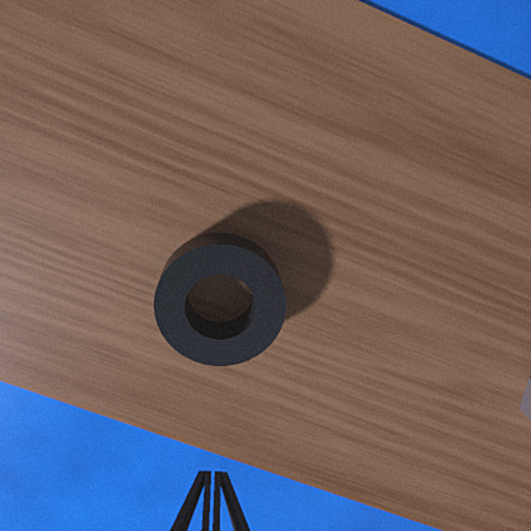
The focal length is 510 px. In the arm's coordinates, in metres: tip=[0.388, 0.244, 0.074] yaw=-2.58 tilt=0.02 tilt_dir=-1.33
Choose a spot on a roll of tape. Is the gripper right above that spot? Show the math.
Roll of tape: pixel (212, 334)
Spot straight below the gripper: (217, 295)
Offset right in the image ≈ -0.003 m
Offset up in the image ≈ -0.014 m
Image right, in the arm's axes = (cos(yaw), sin(yaw)) = (cos(-2.58), sin(-2.58)) = (-0.846, -0.533)
Image up, in the arm's axes = (-sin(yaw), cos(yaw)) = (0.533, -0.846)
Move = offset right × image right + offset up × image up = -0.003 × (-0.846, -0.533) + (-0.014) × (0.533, -0.846) = (-0.005, 0.013) m
New position = tip + move = (0.388, 0.244) + (-0.005, 0.013) = (0.383, 0.257) m
Length of the move = √((-0.005)² + 0.013²) = 0.014 m
Lined up (within 0.02 m)? 0.014 < 0.02, so yes
